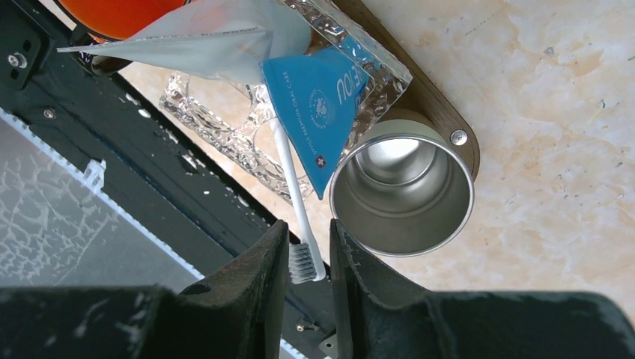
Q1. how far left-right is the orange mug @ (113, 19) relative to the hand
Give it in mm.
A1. Looks like 102 millimeters to the left.

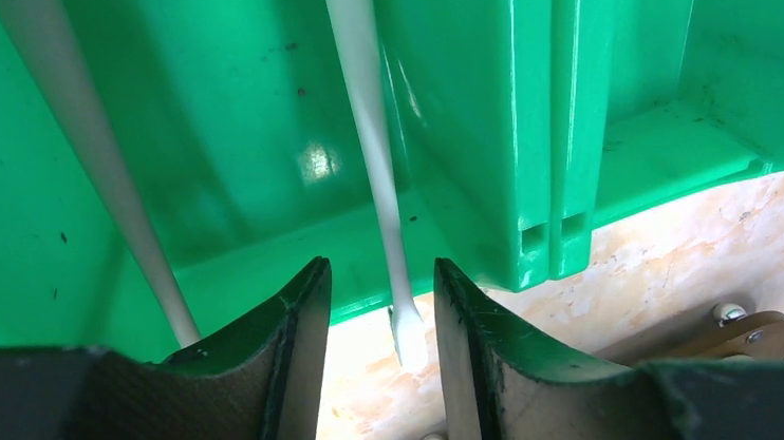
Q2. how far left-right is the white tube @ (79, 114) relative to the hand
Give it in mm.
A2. Looks like 73 millimeters to the left.

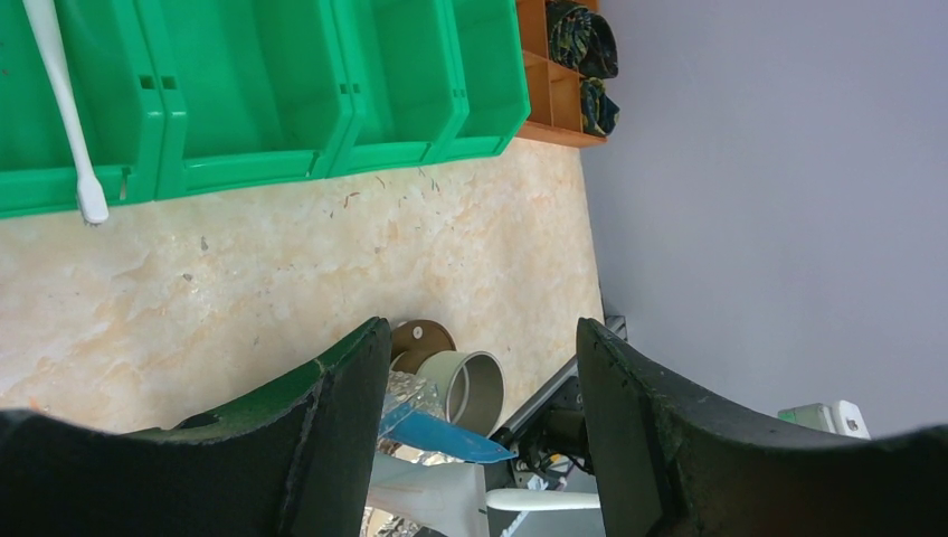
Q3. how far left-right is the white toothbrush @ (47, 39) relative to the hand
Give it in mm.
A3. Looks like 224 millimeters to the left.

